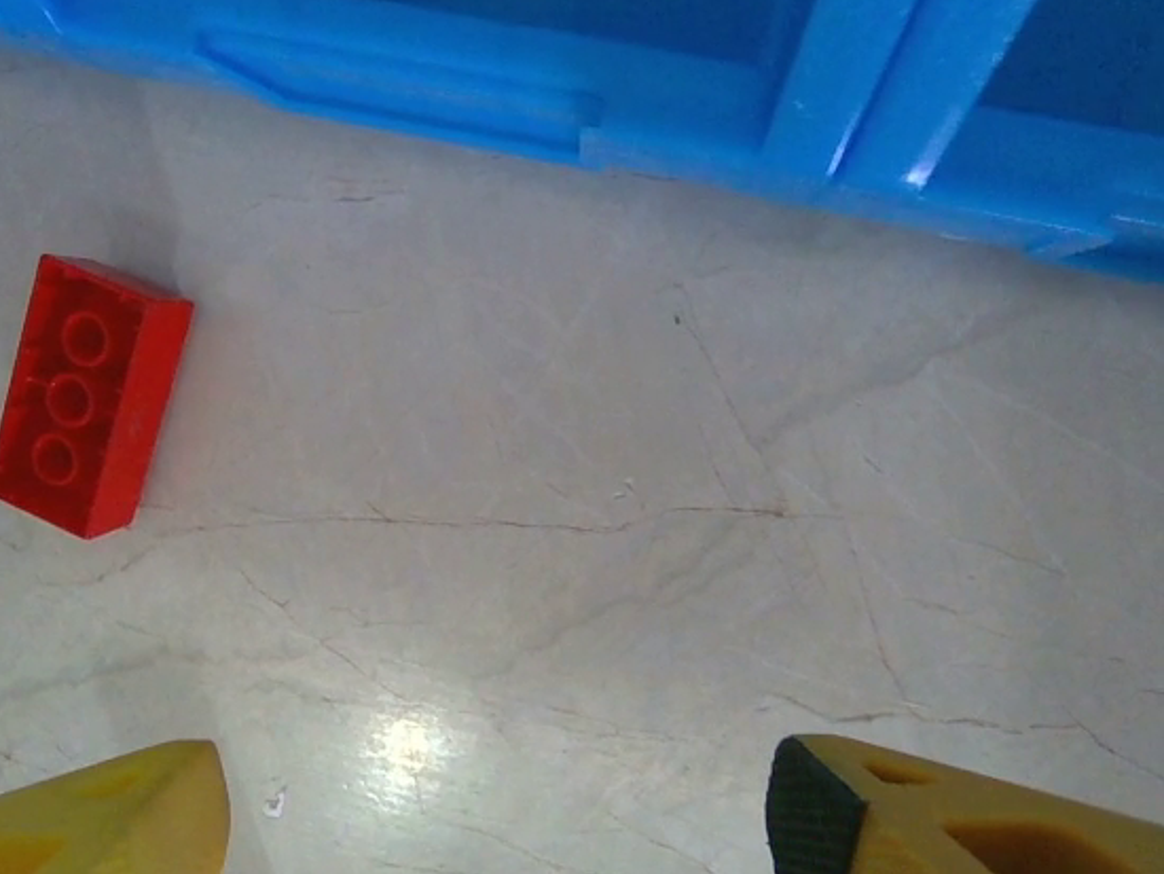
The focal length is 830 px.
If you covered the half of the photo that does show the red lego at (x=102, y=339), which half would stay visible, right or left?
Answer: right
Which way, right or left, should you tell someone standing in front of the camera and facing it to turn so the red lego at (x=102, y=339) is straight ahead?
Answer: right
